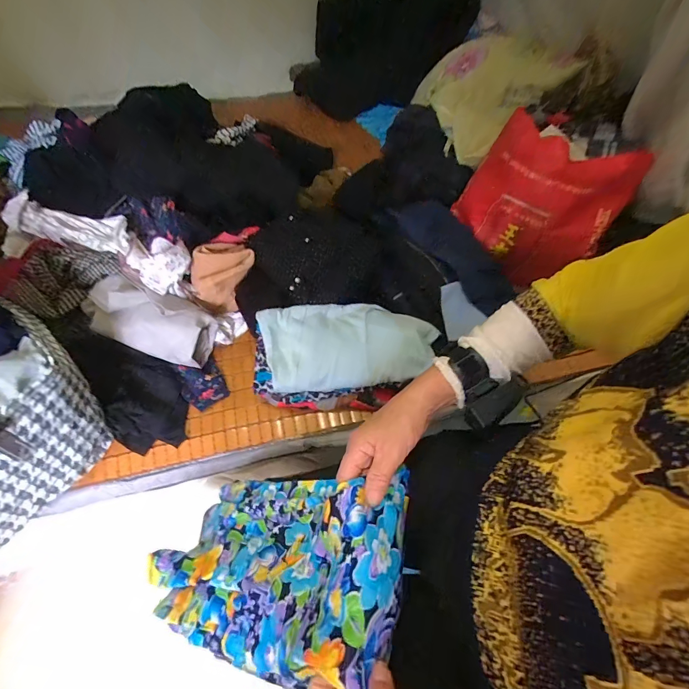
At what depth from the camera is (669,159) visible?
64.6 cm

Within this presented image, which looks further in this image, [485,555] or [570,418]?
[485,555]

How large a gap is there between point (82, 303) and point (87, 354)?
9.7 cm

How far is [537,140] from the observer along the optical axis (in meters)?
0.70

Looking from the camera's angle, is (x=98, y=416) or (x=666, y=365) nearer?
(x=666, y=365)

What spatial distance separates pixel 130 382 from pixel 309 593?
452mm

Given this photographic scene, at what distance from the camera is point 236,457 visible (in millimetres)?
627

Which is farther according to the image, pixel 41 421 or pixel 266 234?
pixel 266 234

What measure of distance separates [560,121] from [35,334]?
1.04 meters

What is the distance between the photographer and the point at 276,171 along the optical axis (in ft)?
3.56

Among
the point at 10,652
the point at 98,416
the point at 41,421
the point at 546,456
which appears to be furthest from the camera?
the point at 10,652

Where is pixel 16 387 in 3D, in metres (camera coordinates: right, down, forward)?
(-0.398, 0.052, 0.447)

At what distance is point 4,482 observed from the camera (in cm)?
46.5

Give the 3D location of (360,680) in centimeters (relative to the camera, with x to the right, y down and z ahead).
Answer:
(1.3, 26.9, 29.5)

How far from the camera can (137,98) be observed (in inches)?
37.66

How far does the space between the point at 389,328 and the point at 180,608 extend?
1.598 ft

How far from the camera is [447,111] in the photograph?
87.0cm

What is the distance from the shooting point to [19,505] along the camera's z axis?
0.49 m

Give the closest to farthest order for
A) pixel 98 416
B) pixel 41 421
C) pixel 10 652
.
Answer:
pixel 41 421
pixel 98 416
pixel 10 652

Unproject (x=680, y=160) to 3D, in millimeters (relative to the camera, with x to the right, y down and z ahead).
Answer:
(589, -322, 645)

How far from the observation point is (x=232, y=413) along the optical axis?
0.64m

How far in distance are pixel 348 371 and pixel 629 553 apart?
1.352 ft

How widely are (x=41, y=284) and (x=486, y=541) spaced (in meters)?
0.79
